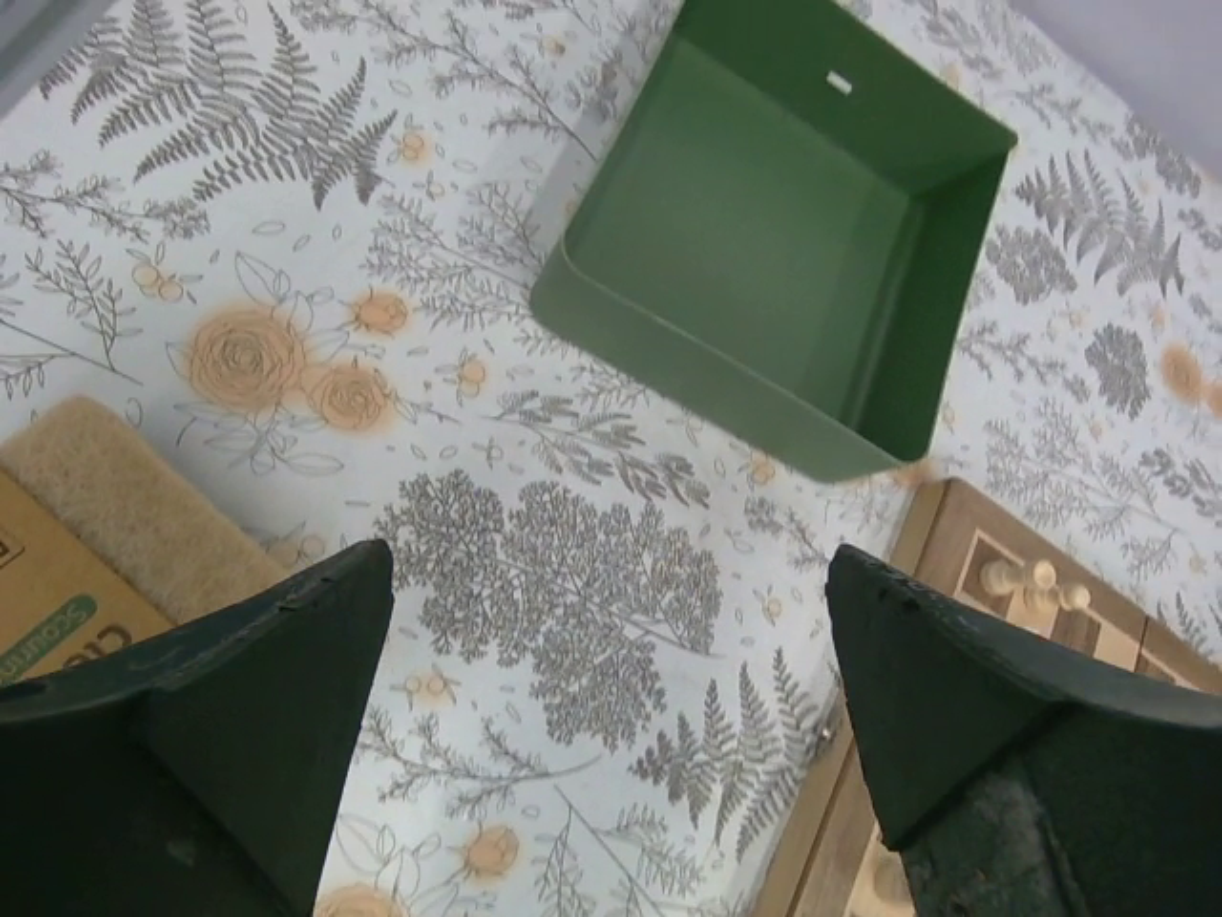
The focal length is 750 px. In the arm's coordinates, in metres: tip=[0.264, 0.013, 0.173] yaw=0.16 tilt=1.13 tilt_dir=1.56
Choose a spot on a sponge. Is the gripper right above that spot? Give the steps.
Sponge: pixel (96, 556)
Where the gripper would land: (467, 602)
Offset right in the picture ≈ -0.117 m
Offset up in the picture ≈ 0.007 m
Picture right, in the arm's axes = (cos(yaw), sin(yaw)) = (cos(0.16), sin(0.16)) = (0.987, 0.159)
Picture up, in the arm's axes = (-sin(yaw), cos(yaw)) = (-0.159, 0.987)
Move = offset right × picture right + offset up × picture up = -0.117 × (0.987, 0.159) + 0.007 × (-0.159, 0.987) = (-0.117, -0.012) m
New position = tip + move = (0.264, 0.013) + (-0.117, -0.012) = (0.147, 0.001) m
Distance to move = √((-0.117)² + (-0.012)²) = 0.118 m
Lined up (within 0.02 m)? 0.118 ≥ 0.02, so no
